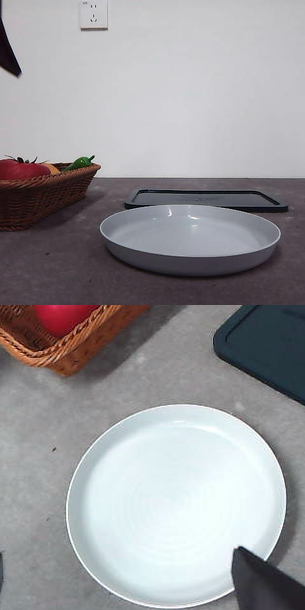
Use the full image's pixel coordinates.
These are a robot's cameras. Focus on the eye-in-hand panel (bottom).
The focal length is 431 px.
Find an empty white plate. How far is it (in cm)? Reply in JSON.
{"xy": [176, 503], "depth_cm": 37.5}
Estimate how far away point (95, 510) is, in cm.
39.2
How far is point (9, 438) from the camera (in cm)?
46.9
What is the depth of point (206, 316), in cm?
47.4
